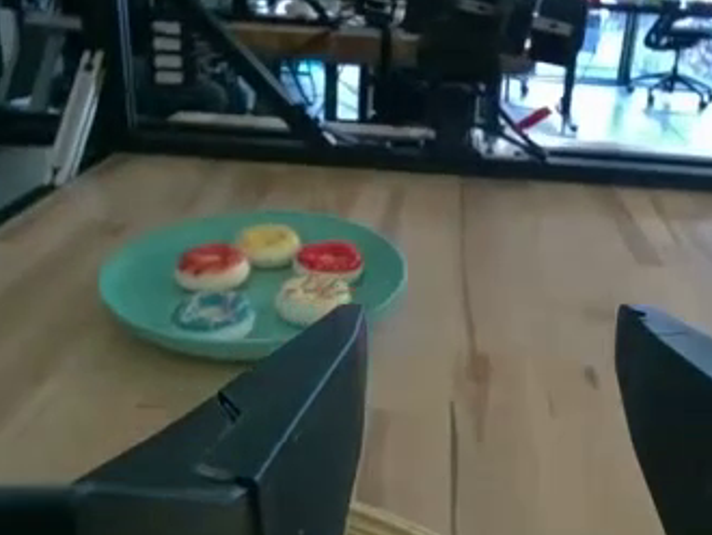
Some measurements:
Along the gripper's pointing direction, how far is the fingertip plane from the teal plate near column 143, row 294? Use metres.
0.312m along the approach axis.
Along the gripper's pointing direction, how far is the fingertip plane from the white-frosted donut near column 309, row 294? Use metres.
0.304m along the approach axis.
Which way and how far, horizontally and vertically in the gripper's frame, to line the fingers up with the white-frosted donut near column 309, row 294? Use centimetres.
Shift 9.3cm to the left and 13.9cm down.
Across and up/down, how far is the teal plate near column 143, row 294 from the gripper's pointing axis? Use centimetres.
You'd move 20.2cm to the left and 14.3cm down.
